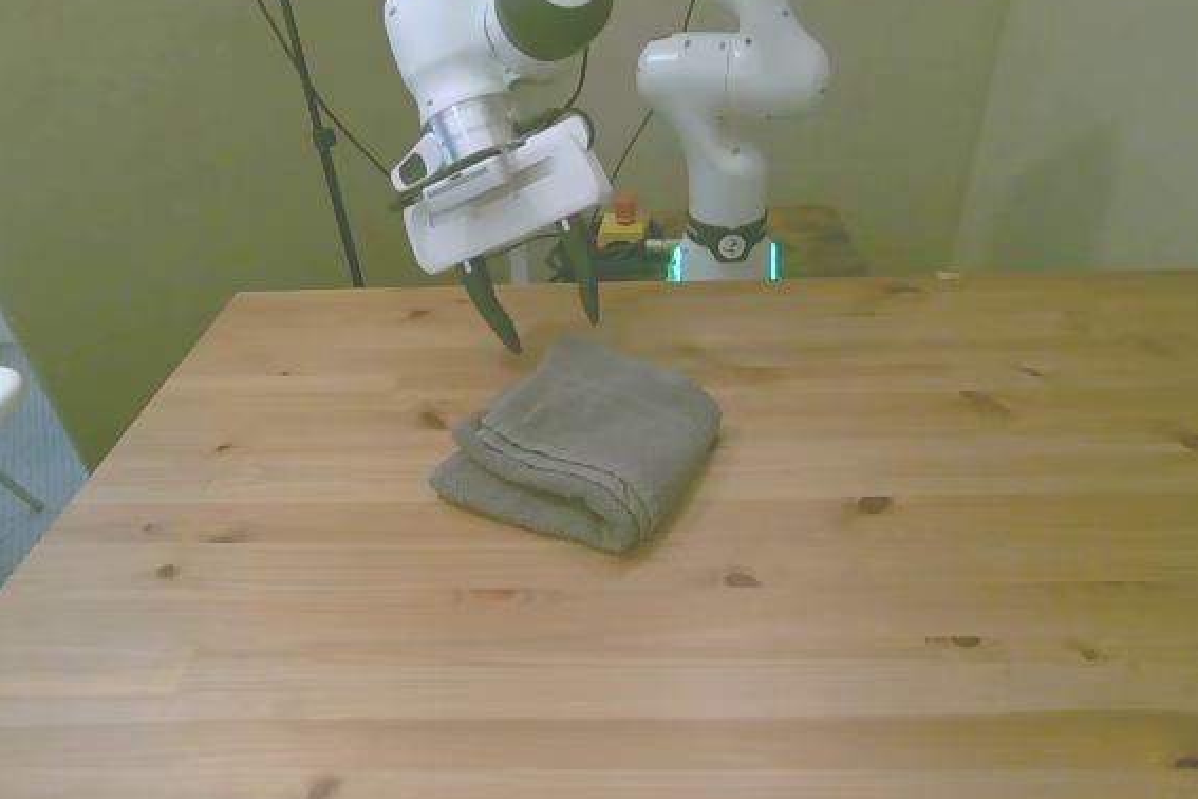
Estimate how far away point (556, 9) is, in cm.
66.8
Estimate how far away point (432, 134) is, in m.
0.74
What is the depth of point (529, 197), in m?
0.75
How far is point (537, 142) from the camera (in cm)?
73.8
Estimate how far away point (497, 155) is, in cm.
75.0
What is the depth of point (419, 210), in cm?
78.6
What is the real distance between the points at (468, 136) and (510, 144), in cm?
4.1
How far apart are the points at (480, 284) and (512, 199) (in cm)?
8.9
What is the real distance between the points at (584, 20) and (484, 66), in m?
0.11
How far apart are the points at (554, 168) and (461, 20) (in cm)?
15.3
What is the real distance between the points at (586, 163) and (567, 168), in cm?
1.8
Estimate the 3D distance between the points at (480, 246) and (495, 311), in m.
0.06
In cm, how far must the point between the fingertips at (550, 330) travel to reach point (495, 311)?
5.6
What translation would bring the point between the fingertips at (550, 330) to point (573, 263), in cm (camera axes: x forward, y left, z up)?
-3.3, -2.3, 6.1
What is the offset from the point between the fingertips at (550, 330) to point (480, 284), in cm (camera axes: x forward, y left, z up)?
0.0, 6.6, 4.4
